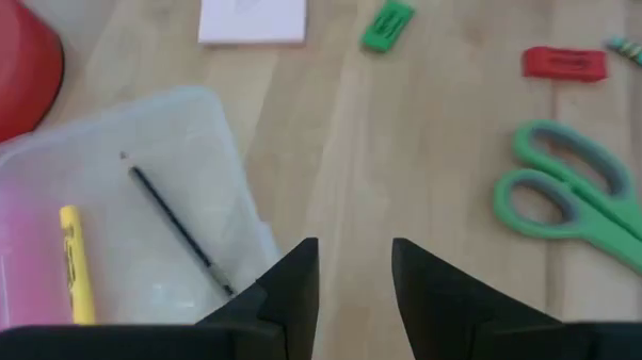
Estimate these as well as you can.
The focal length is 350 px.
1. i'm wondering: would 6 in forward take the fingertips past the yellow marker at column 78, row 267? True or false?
true
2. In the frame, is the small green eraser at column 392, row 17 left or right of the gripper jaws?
right
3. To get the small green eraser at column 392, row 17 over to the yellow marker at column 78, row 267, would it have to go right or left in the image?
left
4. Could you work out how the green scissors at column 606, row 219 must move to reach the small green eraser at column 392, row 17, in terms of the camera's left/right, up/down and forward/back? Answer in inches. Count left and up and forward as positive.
[4.2, 5.5, 2.2]
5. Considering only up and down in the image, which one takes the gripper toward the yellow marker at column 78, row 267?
down
